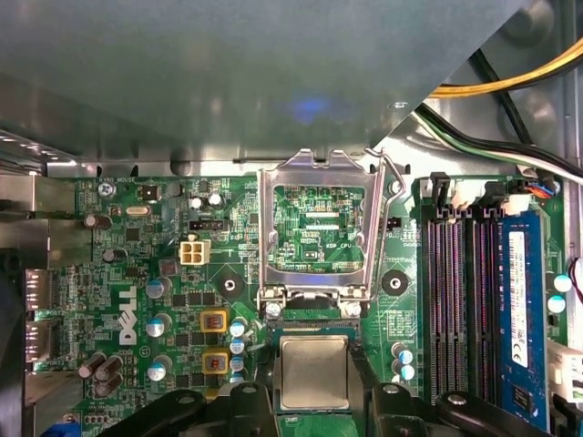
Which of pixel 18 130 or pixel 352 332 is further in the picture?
pixel 352 332

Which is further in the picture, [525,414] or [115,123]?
[525,414]

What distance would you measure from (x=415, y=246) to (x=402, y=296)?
2.4 cm

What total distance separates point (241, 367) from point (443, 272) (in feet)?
0.33

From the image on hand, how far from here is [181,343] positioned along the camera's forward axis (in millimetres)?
162

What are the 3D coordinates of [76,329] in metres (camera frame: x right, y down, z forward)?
(-0.098, 0.048, 0.162)

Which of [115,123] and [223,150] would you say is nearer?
[115,123]

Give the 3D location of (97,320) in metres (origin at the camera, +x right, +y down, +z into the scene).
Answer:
(-0.089, 0.044, 0.163)

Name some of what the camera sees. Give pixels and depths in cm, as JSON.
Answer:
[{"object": "cpu", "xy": [314, 369], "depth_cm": 15.7}, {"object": "blue memory stick", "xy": [519, 301], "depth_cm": 14.5}, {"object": "green motherboard", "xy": [138, 264], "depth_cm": 16.4}]

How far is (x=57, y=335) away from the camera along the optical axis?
161 mm

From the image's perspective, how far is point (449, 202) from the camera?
156 mm

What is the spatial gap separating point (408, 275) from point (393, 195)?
3.8 centimetres

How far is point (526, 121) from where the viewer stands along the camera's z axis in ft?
0.59

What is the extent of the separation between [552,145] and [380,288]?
0.375 feet

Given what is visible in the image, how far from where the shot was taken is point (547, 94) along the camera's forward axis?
0.18 m

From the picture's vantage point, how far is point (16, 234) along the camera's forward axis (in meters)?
0.13

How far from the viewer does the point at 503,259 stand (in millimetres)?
155

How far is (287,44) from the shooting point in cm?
6.7
